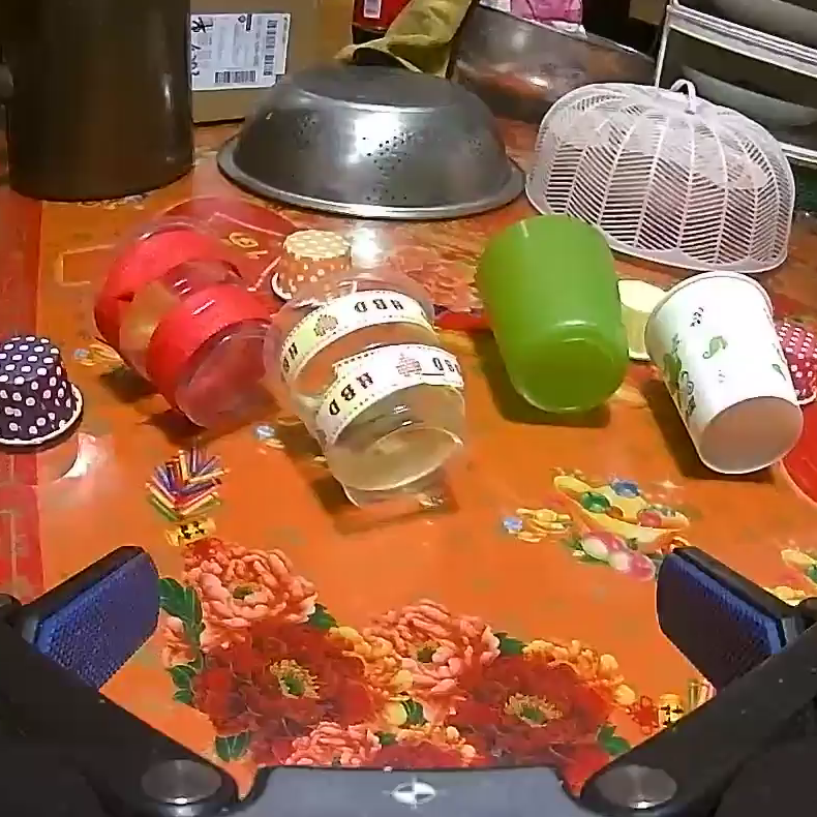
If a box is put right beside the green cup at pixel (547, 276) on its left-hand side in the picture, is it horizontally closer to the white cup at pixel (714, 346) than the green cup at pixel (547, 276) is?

no

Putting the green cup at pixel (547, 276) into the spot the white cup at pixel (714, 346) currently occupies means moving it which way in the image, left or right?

right

